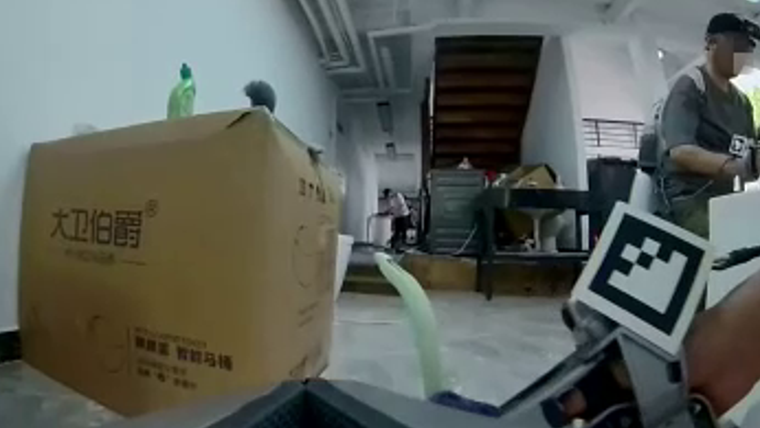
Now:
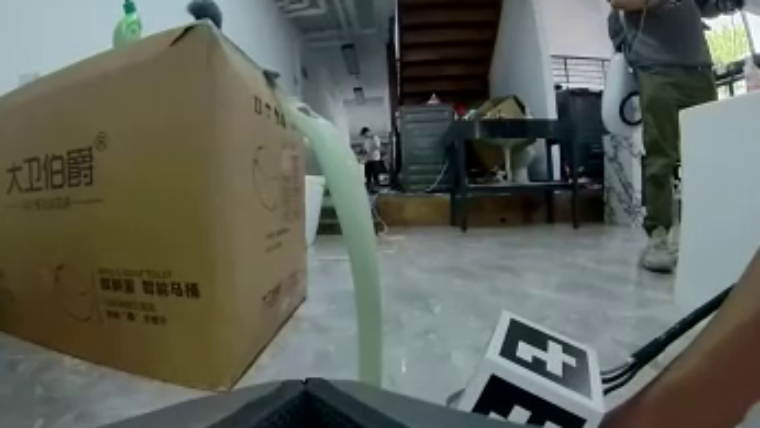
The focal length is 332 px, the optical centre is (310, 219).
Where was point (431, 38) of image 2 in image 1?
[466, 101]
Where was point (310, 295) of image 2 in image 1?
[332, 361]
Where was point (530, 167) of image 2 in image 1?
[559, 237]
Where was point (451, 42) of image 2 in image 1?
[485, 106]
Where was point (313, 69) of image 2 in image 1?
[347, 122]
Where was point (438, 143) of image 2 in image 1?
[467, 208]
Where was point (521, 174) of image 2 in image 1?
[549, 243]
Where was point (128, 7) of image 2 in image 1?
[185, 73]
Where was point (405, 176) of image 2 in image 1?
[432, 238]
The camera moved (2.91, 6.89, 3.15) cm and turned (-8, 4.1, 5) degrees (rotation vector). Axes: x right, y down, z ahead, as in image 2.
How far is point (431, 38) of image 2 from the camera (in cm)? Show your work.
Same point in image 1: (466, 101)
Lens distortion: too large to triangulate
Depth by eye ≈ 374.3 cm
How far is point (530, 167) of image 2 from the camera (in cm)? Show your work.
Same point in image 1: (559, 237)
Lens distortion: too large to triangulate
Depth by eye ≈ 293.0 cm
